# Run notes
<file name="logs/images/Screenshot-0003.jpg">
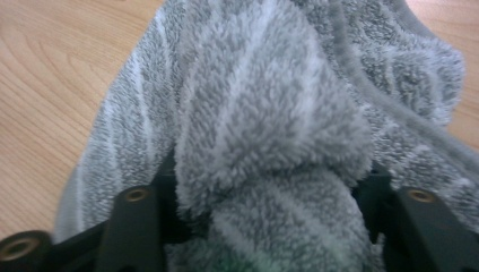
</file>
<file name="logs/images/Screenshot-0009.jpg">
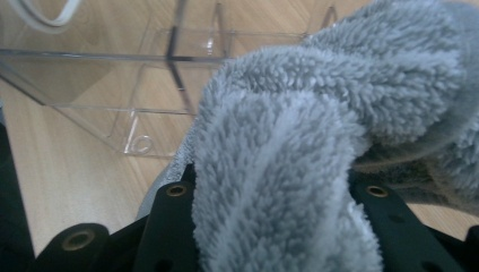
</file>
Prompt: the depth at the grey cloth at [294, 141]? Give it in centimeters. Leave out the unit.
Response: 6.1

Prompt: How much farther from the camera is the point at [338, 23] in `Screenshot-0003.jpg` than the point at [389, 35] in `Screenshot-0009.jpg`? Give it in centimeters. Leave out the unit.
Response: 5.2

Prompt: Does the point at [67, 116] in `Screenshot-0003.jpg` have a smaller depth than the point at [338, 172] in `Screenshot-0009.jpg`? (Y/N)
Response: N

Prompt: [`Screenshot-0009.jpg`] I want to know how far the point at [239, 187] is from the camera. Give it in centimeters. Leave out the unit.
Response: 6.2

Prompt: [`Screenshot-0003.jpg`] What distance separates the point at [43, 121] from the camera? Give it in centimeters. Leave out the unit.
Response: 12.4

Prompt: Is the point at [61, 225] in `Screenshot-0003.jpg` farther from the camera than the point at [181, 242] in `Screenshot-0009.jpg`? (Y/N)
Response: Y

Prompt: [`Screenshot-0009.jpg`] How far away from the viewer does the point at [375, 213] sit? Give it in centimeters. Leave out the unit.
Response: 6.7

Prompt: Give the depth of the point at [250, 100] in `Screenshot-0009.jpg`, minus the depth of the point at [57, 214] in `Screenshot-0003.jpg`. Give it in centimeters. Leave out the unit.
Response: -2.2

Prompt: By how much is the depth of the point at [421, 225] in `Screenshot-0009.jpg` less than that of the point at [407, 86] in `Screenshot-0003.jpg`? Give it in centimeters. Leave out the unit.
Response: 3.9

